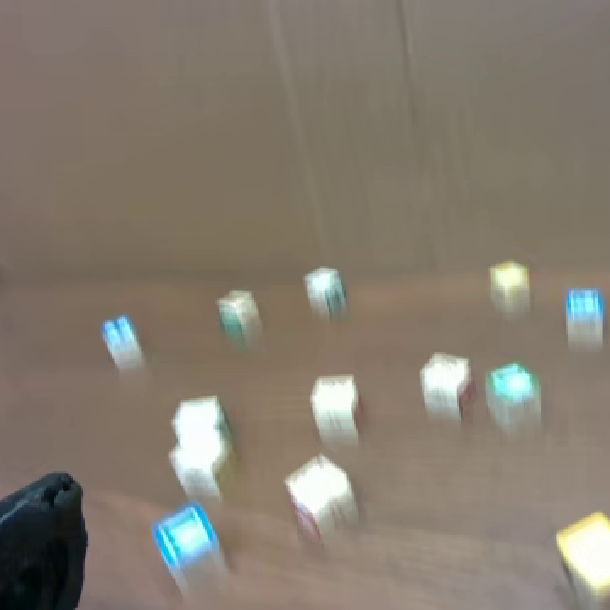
Q: Suppose a detector swapped the horizontal pixel positions of the yellow cube at pixel [593, 543] and the white cube at pixel [319, 485], with x growing rightward. Would the x-value it gives the yellow cube at pixel [593, 543] be too small or too large?
1) too large
2) too small
A: 2
Q: Imagine looking back at the camera from the far side of the scene. Would the white cube at pixel [319, 485] be on your left or right compared to the yellow cube at pixel [593, 543]?
1) left
2) right
A: 2
